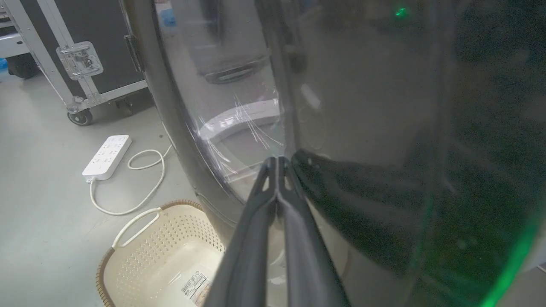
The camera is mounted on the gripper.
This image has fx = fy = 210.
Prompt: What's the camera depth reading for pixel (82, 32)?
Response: Approximately 73.7 cm.

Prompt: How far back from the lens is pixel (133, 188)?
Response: Approximately 72.3 cm.

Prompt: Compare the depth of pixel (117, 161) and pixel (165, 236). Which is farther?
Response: Pixel (117, 161).

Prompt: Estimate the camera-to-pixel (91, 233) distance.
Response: Approximately 59.7 cm.

